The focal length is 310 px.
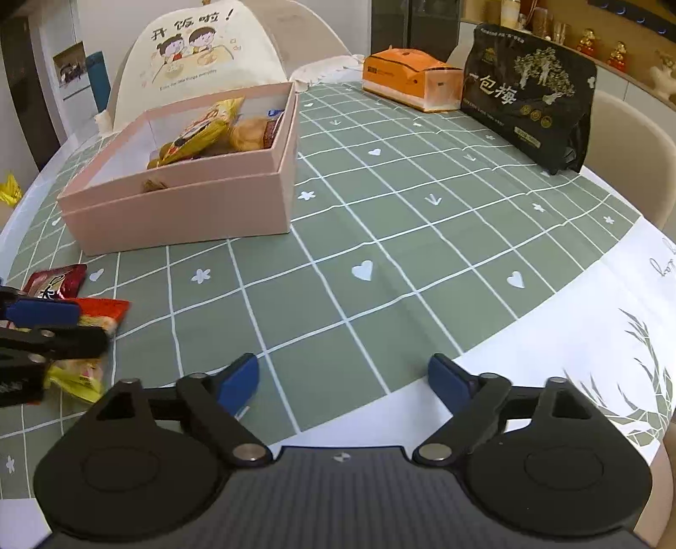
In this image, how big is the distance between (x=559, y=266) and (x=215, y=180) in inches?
10.16

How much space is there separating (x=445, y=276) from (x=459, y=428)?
0.146 m

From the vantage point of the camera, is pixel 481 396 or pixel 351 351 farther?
pixel 351 351

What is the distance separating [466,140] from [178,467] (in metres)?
0.414

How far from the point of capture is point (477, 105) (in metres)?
0.389

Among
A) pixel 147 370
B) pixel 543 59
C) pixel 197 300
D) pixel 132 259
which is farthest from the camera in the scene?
pixel 543 59

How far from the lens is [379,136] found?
34.2 centimetres

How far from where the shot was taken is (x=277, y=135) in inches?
7.65

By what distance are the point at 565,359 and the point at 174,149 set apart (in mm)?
367

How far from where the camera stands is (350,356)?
6.41 inches

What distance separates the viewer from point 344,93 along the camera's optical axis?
18.34 inches

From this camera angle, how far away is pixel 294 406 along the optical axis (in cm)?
14.5

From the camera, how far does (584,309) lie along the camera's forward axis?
176 mm

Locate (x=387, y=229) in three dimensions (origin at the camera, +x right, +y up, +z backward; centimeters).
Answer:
(3.3, 4.0, -22.9)

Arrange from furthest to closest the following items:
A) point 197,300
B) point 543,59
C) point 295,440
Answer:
1. point 543,59
2. point 197,300
3. point 295,440

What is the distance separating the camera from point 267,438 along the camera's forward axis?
0.437ft

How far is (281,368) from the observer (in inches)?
6.24

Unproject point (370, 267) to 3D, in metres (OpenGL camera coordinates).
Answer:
(0.018, 0.011, -0.204)

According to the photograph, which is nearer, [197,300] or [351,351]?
[351,351]

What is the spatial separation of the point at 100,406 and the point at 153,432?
0.025 m

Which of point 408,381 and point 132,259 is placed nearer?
point 408,381

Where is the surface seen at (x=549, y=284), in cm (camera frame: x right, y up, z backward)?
(14.9, 0.0, -19.2)

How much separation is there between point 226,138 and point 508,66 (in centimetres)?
38.1
